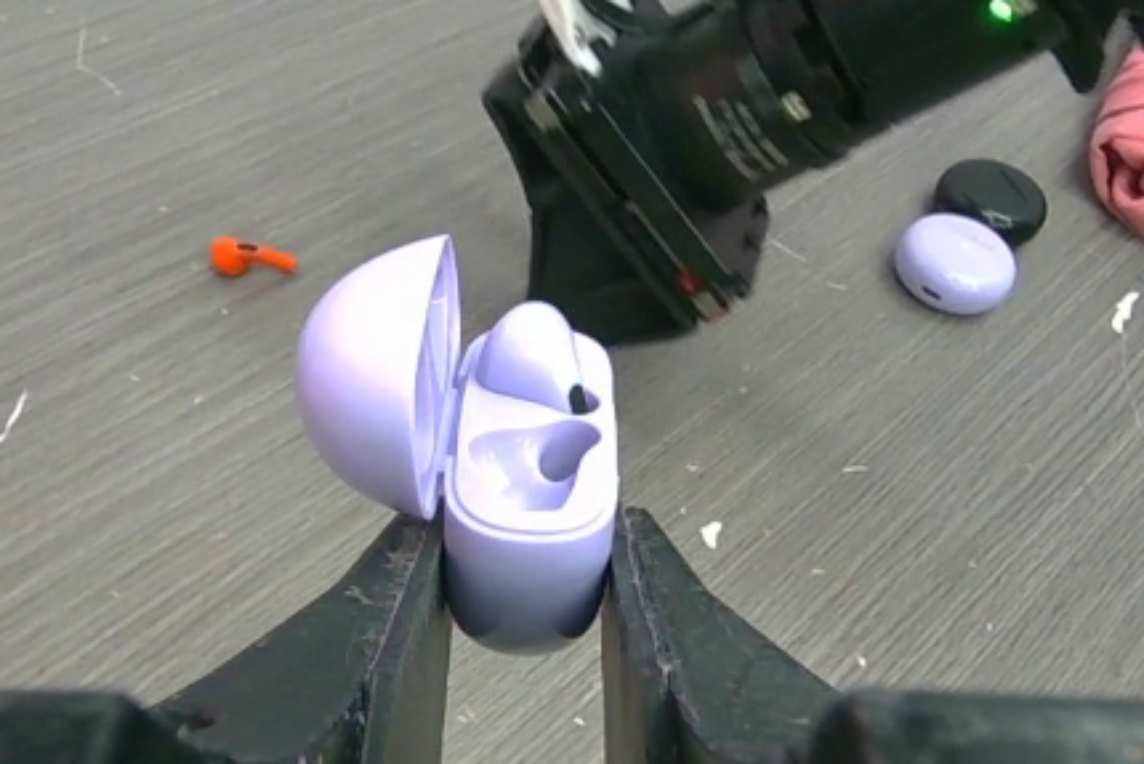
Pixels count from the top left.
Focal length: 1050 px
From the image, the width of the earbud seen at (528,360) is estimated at 13 mm.
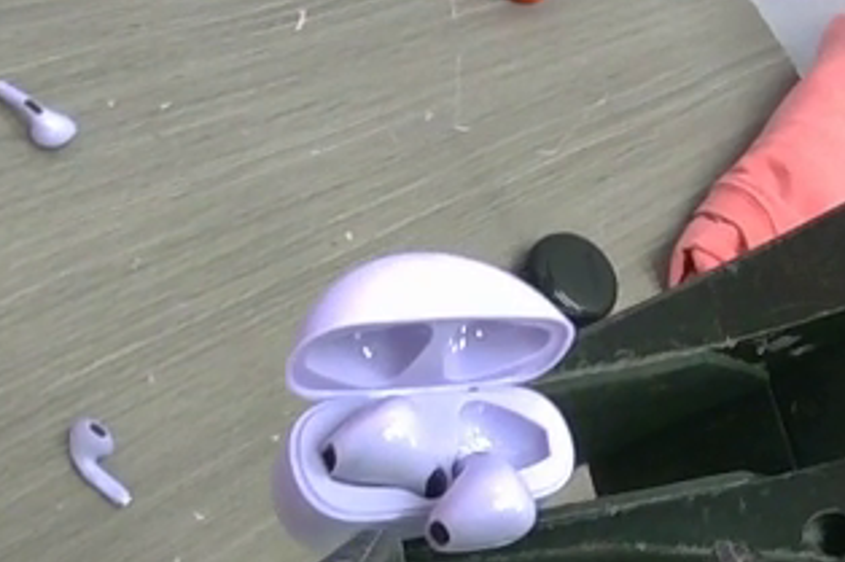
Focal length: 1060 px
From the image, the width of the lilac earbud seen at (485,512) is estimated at 15 mm.
